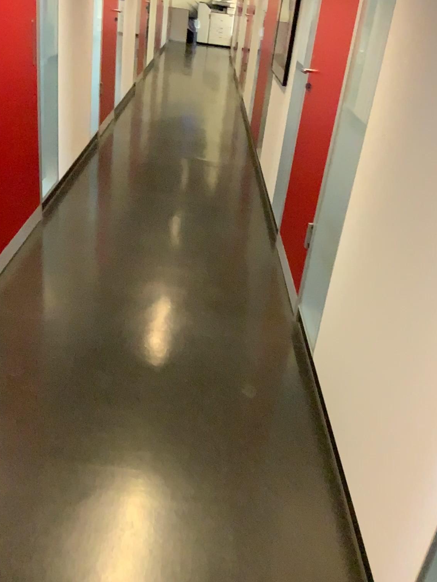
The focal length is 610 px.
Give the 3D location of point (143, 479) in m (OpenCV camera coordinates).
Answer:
(-0.24, 0.61, 1.96)

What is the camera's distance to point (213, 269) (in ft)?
11.4

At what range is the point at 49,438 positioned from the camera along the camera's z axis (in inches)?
81.2

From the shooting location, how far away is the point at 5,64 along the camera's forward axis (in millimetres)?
2836

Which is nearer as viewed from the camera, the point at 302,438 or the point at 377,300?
the point at 377,300

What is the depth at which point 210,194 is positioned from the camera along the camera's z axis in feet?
15.6

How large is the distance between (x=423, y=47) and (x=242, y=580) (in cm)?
152

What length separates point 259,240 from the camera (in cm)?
398

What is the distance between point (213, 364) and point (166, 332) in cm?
31

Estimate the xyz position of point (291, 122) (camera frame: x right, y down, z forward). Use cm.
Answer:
(48, -112, 409)

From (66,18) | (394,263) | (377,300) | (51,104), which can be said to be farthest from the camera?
(66,18)

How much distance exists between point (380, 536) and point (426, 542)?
11.6 inches

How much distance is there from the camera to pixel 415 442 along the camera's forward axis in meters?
1.43

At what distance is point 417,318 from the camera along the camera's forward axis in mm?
1487

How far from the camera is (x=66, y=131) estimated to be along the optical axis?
4.45 metres

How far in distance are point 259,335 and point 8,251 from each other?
1.41 meters

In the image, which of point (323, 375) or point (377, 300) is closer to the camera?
point (377, 300)

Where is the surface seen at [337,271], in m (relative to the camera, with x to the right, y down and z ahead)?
(0.44, -0.07, 2.29)

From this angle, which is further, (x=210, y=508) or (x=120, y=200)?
(x=120, y=200)

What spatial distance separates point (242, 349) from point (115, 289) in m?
0.78

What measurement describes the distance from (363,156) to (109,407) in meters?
1.28

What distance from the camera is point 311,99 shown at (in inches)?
125

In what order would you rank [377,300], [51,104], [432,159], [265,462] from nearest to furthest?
[432,159] → [377,300] → [265,462] → [51,104]
